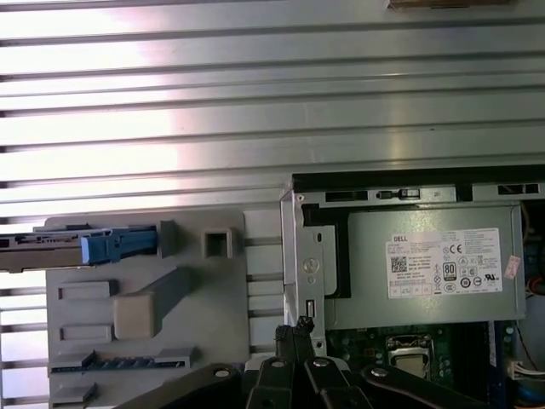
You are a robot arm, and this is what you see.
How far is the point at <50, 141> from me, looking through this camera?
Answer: 374 mm.
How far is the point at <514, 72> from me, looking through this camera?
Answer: 388 mm.
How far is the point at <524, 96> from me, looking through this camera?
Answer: 387 mm.
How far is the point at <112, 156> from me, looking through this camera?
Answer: 375 mm.
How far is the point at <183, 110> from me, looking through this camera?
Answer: 378 mm.
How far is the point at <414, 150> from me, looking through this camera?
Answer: 383 mm.
